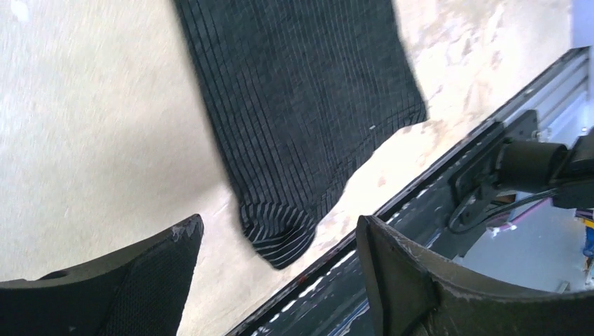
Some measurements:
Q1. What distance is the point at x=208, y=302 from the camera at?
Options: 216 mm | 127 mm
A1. 216 mm

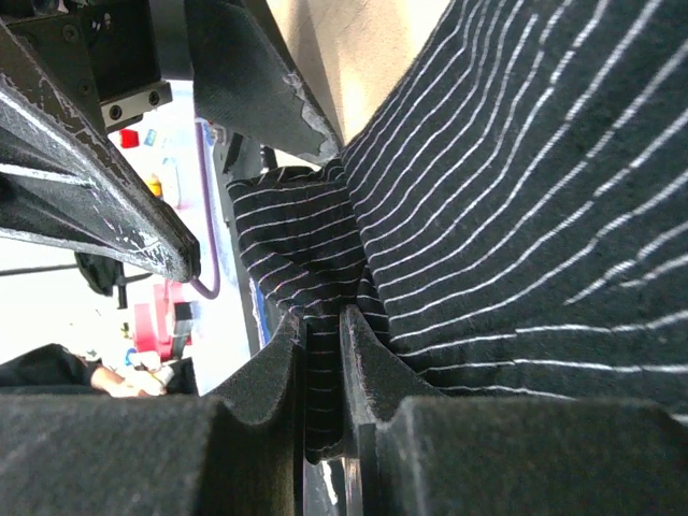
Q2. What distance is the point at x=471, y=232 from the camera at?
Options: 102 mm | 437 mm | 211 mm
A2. 102 mm

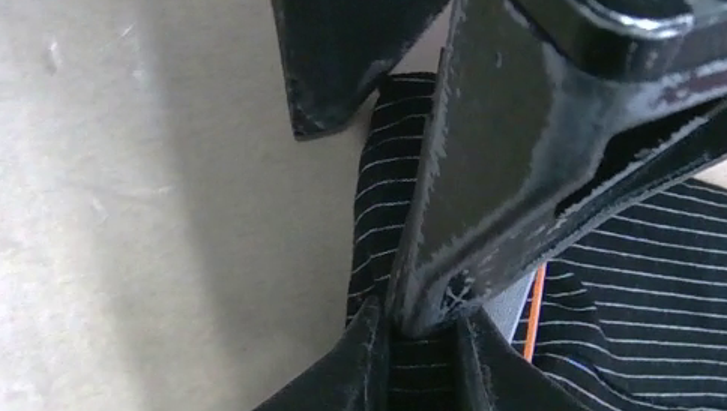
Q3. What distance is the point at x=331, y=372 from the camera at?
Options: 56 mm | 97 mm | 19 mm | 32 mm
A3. 97 mm

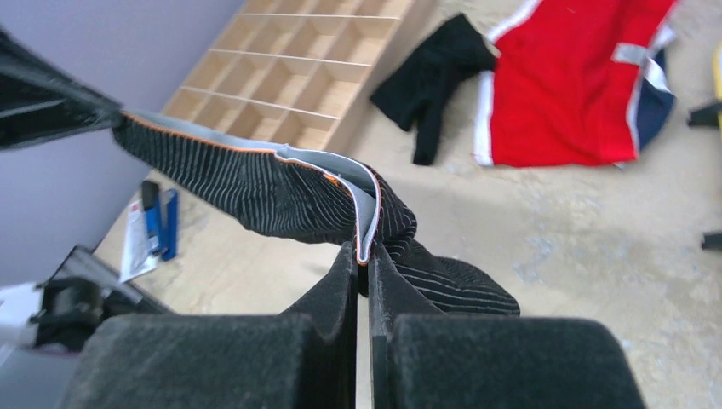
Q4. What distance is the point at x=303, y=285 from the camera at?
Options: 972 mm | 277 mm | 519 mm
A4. 519 mm

